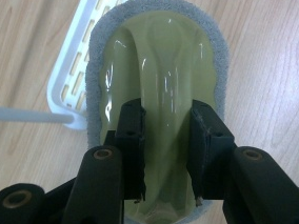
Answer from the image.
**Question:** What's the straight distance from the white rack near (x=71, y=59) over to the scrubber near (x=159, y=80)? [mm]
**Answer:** 132 mm.

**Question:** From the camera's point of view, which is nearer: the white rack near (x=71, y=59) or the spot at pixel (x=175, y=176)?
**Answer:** The spot at pixel (x=175, y=176).

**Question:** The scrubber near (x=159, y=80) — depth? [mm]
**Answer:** 95 mm.

